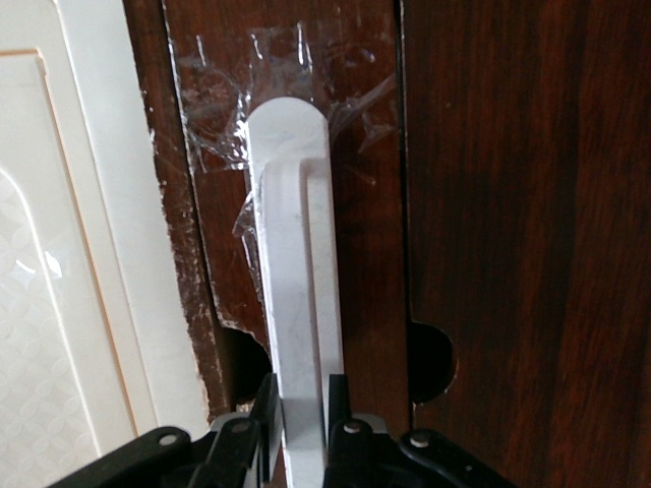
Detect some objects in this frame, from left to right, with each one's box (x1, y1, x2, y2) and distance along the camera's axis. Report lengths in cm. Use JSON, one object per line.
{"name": "white panel door", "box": [0, 0, 136, 487], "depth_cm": 19.7}
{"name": "dark brown wooden cabinet", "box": [124, 0, 651, 488], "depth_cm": 16.0}

